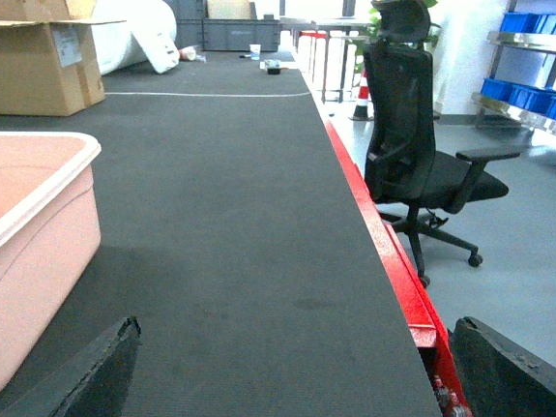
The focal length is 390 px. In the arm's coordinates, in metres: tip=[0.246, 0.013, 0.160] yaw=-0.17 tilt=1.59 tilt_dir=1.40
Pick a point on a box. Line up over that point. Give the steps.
Box: at (29, 243)
Going straight down, the gripper lands: below the image
Offset right in the image ≈ -0.213 m
Offset up in the image ≈ 0.219 m
Image right, in the arm's axes = (cos(yaw), sin(yaw)) = (cos(-0.17), sin(-0.17)) = (0.986, -0.169)
Image up, in the arm's axes = (-sin(yaw), cos(yaw)) = (0.169, 0.986)
Move = offset right * image right + offset up * image up = -0.213 * (0.986, -0.169) + 0.219 * (0.169, 0.986) = (-0.173, 0.252) m
Goal = tip + move = (0.246, 0.013) + (-0.173, 0.252) = (0.073, 0.265) m
Distance to move = sqrt((-0.173)^2 + 0.252^2) = 0.306 m
Lined up before moving (within 0.02 m)? 0.306 >= 0.02, so no
